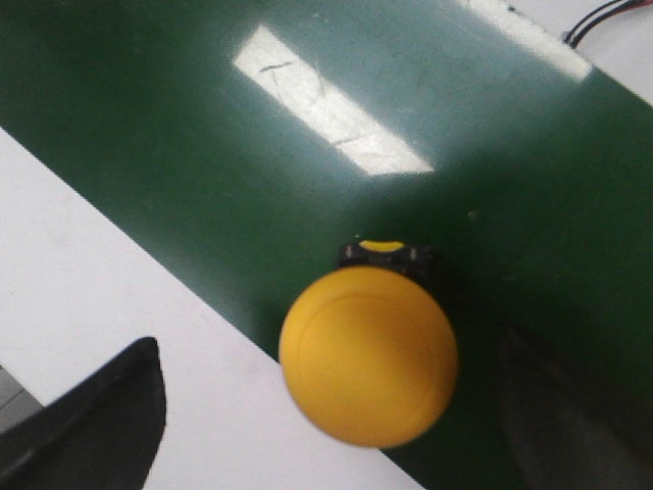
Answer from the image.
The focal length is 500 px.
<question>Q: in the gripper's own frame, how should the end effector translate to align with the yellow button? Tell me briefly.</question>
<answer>Roughly 7 millimeters right and 9 millimeters up.</answer>
